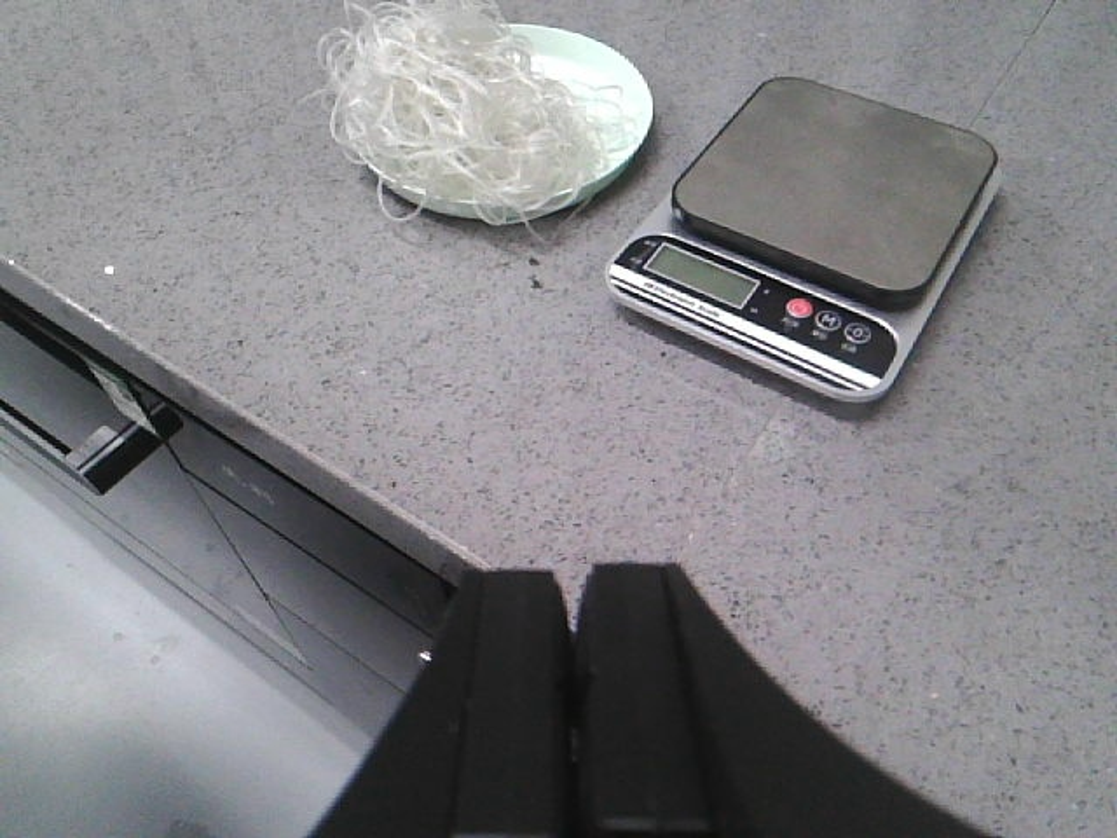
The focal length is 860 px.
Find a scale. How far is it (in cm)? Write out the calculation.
Position in the image: (805, 248)
Edge pixels: (687, 169), (945, 285)
Size in the image = √((945 - 687)² + (285 - 169)²) = 283 px
Real size ≈ 14.2 cm
Distance from the camera = focal length × real size / size in the image = 860 × 14.2 / 283 = 43.2 cm
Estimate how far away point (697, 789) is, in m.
0.075
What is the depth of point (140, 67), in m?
0.590
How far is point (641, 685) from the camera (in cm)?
8.8
